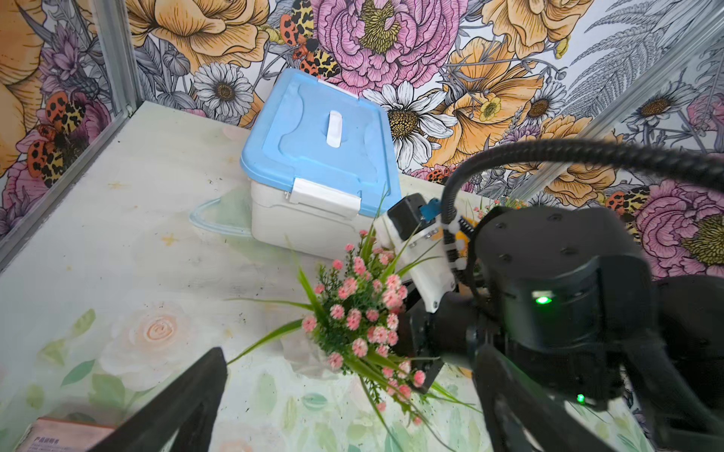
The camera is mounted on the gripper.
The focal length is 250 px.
<question>to reach the white latch at x=315, y=195 do the jaws go right? (Y/N)</question>
<answer>N.</answer>
<question>Calculate the end-effector-frame translation, excluding approach, that aligns the gripper with the blue lid at x=287, y=151. Report lengths in millimeters.</question>
<answer>93mm left; 5mm up.</answer>
